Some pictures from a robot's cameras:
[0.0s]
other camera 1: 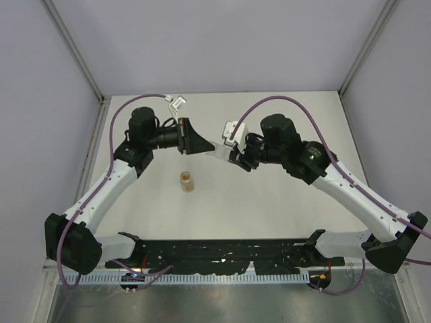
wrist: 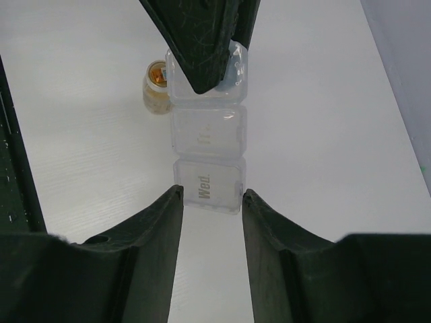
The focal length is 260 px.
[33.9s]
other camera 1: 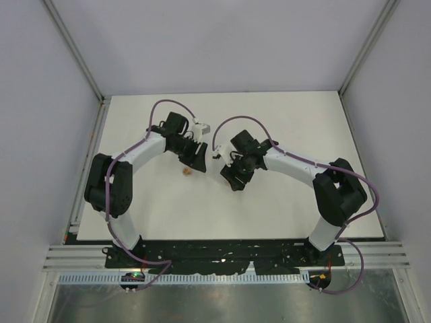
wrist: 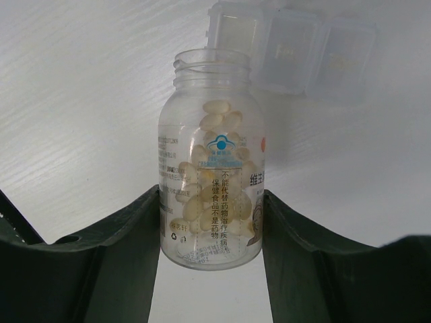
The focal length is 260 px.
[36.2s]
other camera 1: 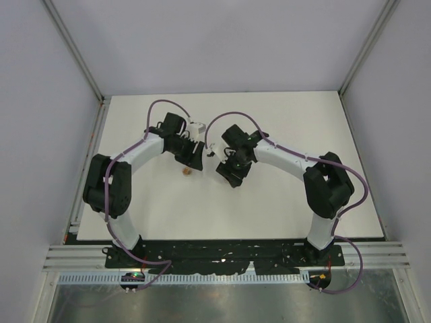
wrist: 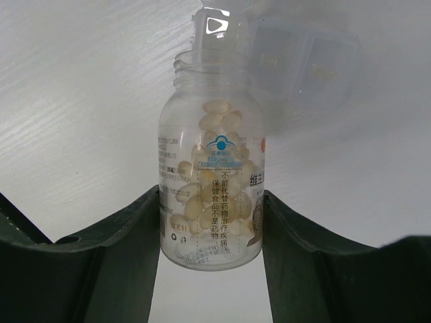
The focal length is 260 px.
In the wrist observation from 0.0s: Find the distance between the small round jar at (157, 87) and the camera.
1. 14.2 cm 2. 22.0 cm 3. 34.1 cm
3

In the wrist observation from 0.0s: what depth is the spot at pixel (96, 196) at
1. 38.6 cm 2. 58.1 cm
1

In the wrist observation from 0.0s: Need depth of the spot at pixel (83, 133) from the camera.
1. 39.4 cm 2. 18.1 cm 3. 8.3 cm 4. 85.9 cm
1

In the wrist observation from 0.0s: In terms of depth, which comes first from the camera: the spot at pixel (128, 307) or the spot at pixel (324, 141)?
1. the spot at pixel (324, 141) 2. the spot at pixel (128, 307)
2

